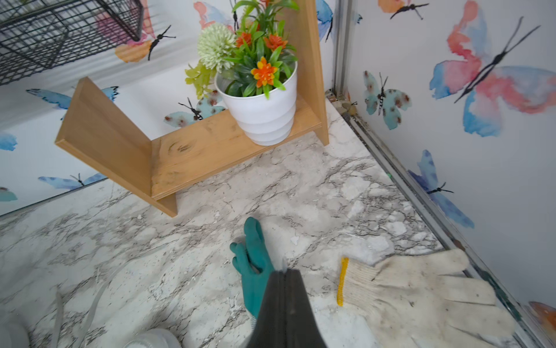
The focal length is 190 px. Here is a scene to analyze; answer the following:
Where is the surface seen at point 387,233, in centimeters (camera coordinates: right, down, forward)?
(18.2, 9.6, 32.8)

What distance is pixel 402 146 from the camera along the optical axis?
417mm

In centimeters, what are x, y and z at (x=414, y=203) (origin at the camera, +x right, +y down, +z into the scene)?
(25.2, 5.3, 36.4)

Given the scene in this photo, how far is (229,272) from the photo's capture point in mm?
334

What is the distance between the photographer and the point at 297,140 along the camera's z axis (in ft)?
1.52

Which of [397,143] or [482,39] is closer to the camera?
[482,39]

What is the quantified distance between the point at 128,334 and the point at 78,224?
0.28m

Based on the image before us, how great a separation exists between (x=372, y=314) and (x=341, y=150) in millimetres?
279

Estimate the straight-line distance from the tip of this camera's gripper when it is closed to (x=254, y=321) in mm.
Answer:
245

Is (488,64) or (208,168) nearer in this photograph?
(488,64)

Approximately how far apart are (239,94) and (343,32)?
307 mm

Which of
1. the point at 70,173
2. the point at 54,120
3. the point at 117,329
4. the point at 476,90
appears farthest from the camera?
the point at 70,173

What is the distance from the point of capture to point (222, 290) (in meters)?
0.32

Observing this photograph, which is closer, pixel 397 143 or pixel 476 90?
pixel 476 90

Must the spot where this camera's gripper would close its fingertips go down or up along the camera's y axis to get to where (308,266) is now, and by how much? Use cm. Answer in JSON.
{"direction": "down", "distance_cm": 9.3}

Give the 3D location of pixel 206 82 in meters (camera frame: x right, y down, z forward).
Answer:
(-0.124, -0.142, 0.330)

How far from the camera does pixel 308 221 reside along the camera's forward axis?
36.0 cm

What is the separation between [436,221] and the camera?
36.0 centimetres

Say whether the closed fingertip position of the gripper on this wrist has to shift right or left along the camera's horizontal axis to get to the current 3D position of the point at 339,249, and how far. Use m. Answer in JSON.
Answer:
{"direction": "right", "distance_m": 0.100}

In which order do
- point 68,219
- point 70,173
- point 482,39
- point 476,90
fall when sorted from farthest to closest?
point 70,173, point 68,219, point 476,90, point 482,39

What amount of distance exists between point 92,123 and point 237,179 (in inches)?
9.78

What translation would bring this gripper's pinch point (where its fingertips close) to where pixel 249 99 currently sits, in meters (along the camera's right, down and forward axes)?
(-0.041, -0.144, 0.169)

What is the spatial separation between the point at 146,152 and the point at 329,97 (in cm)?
46.5

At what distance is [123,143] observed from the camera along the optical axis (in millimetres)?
334

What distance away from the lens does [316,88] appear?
1.054 feet

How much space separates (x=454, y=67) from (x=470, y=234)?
25.4cm

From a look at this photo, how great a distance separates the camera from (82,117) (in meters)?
0.27
